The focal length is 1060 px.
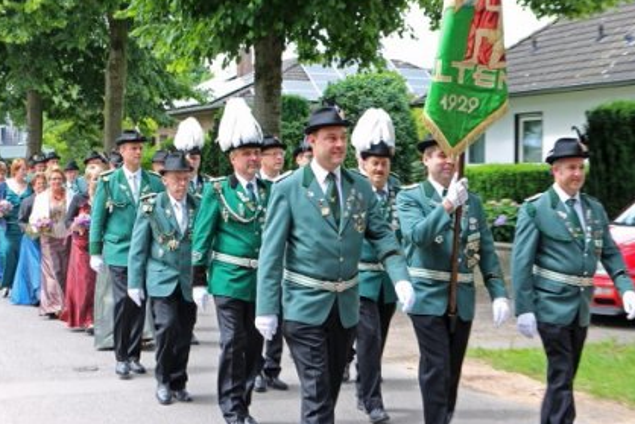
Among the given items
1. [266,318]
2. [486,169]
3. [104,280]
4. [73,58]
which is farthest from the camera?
[73,58]

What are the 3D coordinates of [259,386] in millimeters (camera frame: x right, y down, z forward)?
(-492, 1472, 8951)

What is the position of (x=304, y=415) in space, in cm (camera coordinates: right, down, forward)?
(-7, 115, 598)

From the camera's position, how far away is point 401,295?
5.87 metres

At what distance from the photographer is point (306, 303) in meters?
6.04

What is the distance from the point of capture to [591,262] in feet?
21.5

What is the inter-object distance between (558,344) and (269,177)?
388 cm

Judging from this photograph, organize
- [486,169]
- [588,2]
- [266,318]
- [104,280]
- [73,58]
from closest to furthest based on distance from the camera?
[266,318]
[104,280]
[588,2]
[486,169]
[73,58]

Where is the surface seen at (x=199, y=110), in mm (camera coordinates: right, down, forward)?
(-5181, -4483, 46887)

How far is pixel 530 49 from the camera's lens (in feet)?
90.4

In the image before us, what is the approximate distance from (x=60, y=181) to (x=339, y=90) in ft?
56.8

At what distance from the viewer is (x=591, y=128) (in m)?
19.2

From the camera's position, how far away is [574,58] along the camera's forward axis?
25.3 metres

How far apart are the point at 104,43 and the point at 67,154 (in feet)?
77.4

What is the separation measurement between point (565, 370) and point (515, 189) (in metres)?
16.1

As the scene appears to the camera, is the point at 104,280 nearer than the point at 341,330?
No

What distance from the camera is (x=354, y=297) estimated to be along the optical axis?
6.24 meters

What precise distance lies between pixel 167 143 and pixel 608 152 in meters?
20.4

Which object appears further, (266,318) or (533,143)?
(533,143)

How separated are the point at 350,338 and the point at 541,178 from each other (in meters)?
16.7

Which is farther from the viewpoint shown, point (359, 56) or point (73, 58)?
point (73, 58)

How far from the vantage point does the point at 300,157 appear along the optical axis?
10.7 meters

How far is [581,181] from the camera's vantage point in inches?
260
